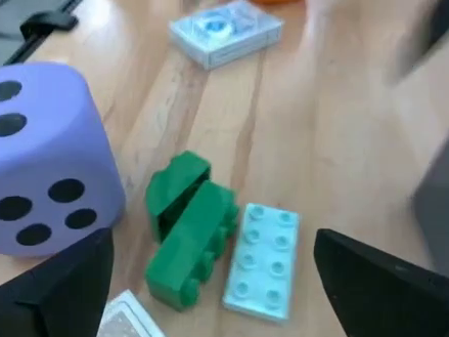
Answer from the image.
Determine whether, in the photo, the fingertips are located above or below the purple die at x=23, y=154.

Below.

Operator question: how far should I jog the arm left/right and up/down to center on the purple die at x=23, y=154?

Left by 80 millimetres, then up by 19 millimetres.

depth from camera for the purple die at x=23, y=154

141 millimetres.

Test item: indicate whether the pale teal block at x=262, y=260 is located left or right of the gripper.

Right.

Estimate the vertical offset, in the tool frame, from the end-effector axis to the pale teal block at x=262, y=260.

Down by 46 millimetres.

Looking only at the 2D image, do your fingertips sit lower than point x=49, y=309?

No.

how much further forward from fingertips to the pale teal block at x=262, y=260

59 millimetres.

